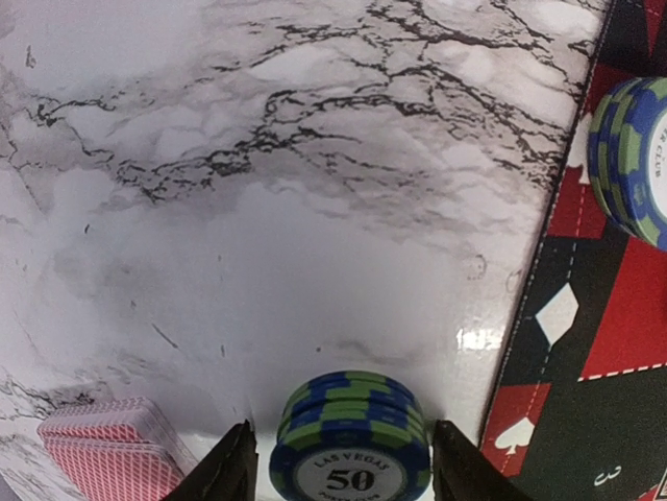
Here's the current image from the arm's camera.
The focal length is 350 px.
farther from viewpoint the surface at x=578, y=100 vs the surface at x=88, y=382:
The surface at x=88, y=382
the surface at x=242, y=72 depth (from camera):
6.6 cm
Distance (the surface at x=493, y=147, the surface at x=88, y=382):
14.1 cm
nearest to cam (the surface at x=493, y=147|the surface at x=168, y=418):
The surface at x=493, y=147
depth of the surface at x=101, y=281:
8.3 cm
direct distance the surface at x=168, y=418–the surface at x=578, y=100:
14.6 cm
depth of the surface at x=140, y=434:
8.4 cm
the surface at x=242, y=72 ↔ the surface at x=101, y=281 distance:
6.7 cm
